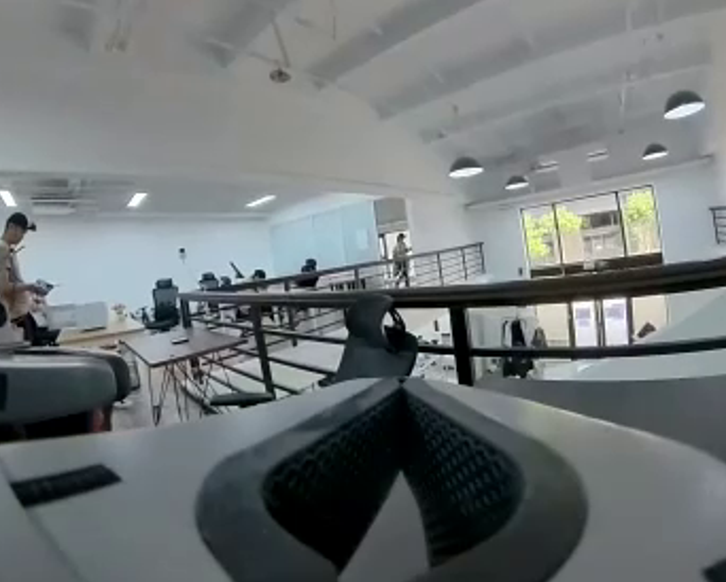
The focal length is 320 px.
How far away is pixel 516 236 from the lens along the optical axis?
19.893 feet

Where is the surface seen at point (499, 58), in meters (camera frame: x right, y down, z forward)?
(1.939, -3.317, 3.599)

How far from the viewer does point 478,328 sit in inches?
311.99

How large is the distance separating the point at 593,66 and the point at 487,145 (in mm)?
2811

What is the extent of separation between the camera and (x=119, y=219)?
5.706 m

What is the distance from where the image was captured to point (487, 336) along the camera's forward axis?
7.918m

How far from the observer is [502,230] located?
6.171m

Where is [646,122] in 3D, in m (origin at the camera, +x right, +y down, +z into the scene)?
(5.454, -3.053, 4.222)

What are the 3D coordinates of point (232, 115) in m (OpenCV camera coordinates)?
(-1.644, -2.045, 3.443)

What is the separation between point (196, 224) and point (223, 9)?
4627 mm

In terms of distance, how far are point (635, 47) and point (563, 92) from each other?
4.851 ft

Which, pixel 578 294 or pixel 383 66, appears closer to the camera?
pixel 578 294

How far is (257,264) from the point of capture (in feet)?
21.650

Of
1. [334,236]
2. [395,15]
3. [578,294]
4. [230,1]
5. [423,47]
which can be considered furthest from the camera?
[334,236]

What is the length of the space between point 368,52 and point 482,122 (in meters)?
2.902

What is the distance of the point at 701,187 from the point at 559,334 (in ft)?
15.443

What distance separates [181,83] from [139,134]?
79.3 cm

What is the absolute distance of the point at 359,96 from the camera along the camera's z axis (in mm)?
4737

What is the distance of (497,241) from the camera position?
6.244m

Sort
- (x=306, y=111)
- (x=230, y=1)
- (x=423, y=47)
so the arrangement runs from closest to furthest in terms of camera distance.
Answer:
(x=230, y=1), (x=423, y=47), (x=306, y=111)

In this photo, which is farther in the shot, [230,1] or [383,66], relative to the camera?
[383,66]

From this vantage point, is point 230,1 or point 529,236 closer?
point 230,1

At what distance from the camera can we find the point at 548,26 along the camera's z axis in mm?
2836
